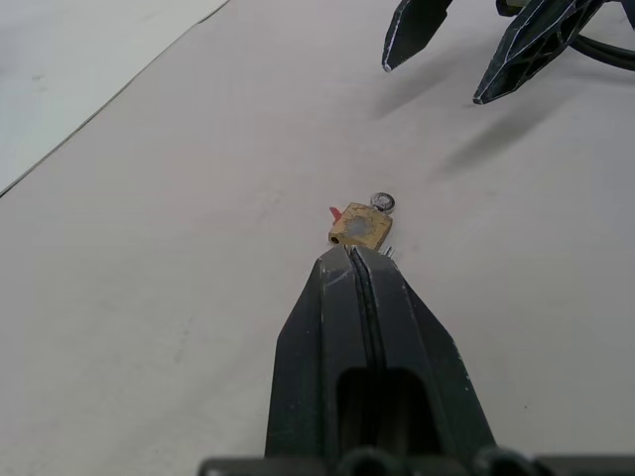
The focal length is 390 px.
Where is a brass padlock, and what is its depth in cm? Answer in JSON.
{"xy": [362, 225], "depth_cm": 19.2}
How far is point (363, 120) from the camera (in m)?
0.258
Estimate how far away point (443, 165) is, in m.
0.225
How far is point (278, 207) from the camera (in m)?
0.218
